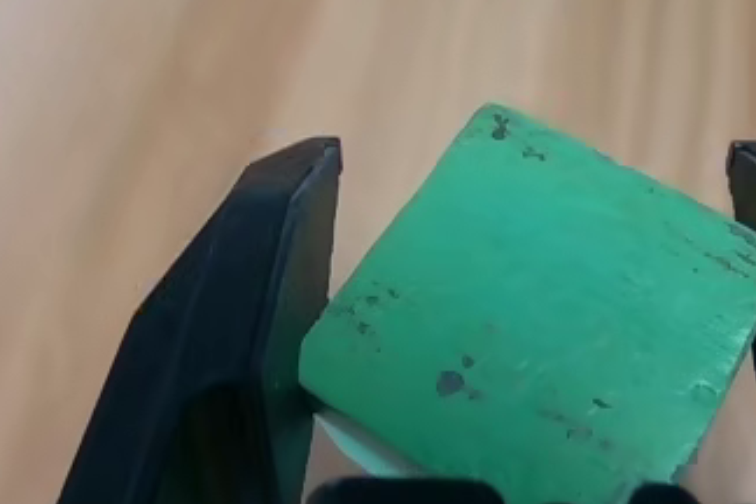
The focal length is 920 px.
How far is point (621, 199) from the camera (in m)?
0.099
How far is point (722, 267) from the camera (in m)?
0.094
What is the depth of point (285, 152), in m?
0.113
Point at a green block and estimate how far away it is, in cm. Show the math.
Pixel: (549, 320)
Edges: (381, 236), (709, 418)
Size in the image = √((709 - 381)² + (418 - 236)²) = 375 px
True size ≈ 3.7 cm
Distance = focal length · true size / size in the image = 920 · 3.7 / 375 = 9.1 cm
